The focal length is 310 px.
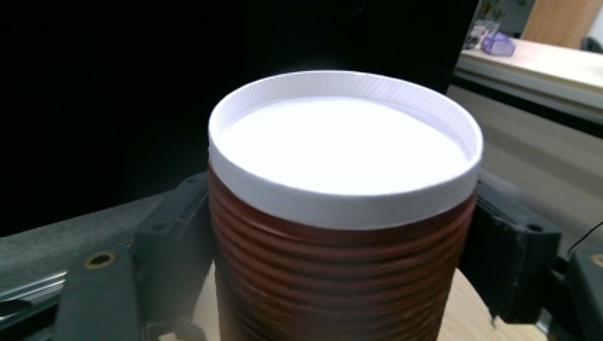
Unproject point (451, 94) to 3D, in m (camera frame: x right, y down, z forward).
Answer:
(0.757, -0.380, 1.547)

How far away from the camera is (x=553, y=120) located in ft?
2.859

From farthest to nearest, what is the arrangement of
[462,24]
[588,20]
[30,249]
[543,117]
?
[588,20]
[30,249]
[462,24]
[543,117]

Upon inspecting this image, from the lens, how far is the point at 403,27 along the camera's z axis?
1.016 m

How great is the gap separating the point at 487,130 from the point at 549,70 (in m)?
0.329

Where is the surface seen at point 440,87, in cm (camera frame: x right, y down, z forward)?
(54.0, -32.1, 119.5)

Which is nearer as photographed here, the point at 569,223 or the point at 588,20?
the point at 569,223

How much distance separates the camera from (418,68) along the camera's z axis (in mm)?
1123

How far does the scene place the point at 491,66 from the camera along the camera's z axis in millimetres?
1316

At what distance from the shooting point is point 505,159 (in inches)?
54.82

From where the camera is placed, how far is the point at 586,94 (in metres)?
1.042

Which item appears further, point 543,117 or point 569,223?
point 569,223

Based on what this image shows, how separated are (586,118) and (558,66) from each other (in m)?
0.602

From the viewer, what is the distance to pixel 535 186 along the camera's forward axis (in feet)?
4.296

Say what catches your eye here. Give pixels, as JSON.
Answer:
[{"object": "top brown cup", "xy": [342, 235]}]

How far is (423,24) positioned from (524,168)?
79.7cm

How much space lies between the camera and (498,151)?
1413 millimetres

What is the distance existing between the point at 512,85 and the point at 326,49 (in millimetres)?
840
